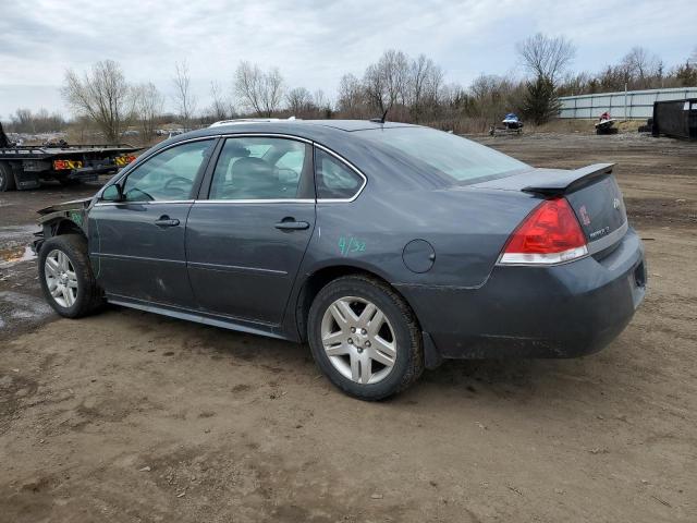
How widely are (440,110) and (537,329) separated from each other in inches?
2442

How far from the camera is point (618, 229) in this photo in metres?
3.26

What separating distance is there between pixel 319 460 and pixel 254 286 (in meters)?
1.21

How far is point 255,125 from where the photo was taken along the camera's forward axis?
150 inches

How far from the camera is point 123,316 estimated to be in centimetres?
497

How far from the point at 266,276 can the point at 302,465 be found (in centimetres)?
119

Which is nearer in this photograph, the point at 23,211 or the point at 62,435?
the point at 62,435

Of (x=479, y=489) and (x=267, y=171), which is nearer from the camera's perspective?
(x=479, y=489)

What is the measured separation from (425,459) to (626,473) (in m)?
0.90

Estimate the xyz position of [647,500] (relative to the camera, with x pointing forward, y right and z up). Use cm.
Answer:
(242, 125, -100)

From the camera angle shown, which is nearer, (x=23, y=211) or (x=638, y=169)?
(x=23, y=211)

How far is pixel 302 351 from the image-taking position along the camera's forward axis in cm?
412

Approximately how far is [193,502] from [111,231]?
2.51 meters

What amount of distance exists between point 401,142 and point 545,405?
176cm

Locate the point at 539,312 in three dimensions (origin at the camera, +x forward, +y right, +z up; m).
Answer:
(2.73, 0.90, -0.24)

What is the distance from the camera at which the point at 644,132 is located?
33.1 m

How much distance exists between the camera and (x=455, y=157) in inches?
143

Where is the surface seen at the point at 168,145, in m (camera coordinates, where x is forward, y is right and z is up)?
(4.20, -1.31, 0.84)

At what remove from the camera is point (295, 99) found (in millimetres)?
66500

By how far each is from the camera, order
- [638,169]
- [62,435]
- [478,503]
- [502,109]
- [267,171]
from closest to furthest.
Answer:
[478,503] < [62,435] < [267,171] < [638,169] < [502,109]

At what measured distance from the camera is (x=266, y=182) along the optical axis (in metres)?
3.63

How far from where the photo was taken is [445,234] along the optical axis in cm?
288

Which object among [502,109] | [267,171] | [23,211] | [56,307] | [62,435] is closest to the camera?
[62,435]
